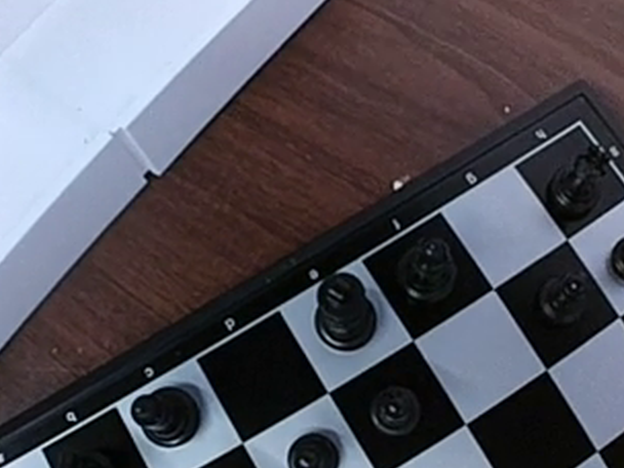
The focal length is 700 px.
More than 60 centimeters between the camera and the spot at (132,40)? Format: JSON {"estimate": false}
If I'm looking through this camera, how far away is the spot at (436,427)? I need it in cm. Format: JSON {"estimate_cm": 20.9}
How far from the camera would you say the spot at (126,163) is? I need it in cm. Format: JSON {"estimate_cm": 24.1}
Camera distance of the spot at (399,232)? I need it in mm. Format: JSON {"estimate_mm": 231}
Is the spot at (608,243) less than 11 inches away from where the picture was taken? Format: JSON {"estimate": true}
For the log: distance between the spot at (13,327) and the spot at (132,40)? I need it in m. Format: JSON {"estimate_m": 0.129}
